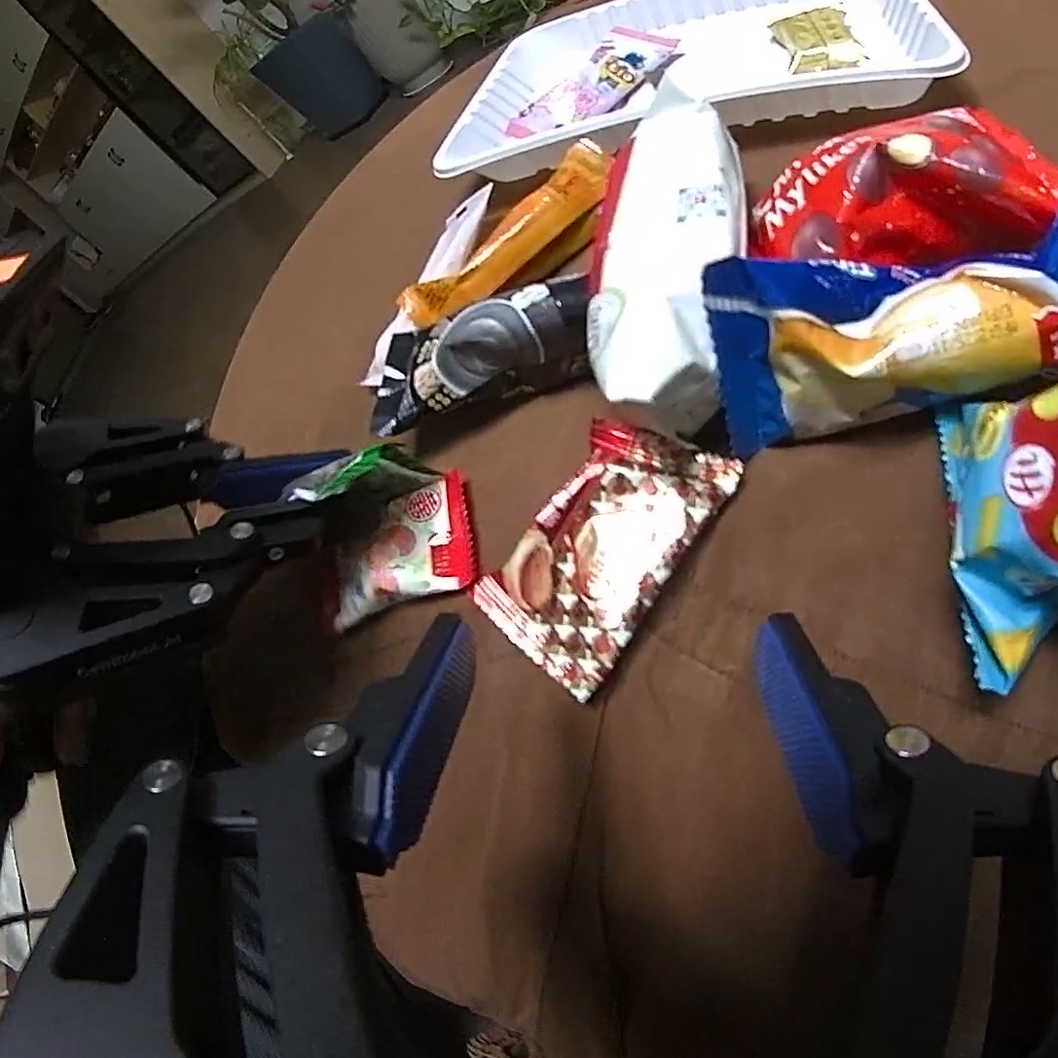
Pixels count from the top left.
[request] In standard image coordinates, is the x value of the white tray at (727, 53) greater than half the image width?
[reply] Yes.
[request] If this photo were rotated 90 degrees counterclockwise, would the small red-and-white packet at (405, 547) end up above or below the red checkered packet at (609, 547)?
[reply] Below.
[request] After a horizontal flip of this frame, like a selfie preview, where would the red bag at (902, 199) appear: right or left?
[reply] Left.
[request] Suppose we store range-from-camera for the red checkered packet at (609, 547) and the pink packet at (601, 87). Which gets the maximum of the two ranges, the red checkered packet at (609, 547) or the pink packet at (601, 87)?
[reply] The pink packet.
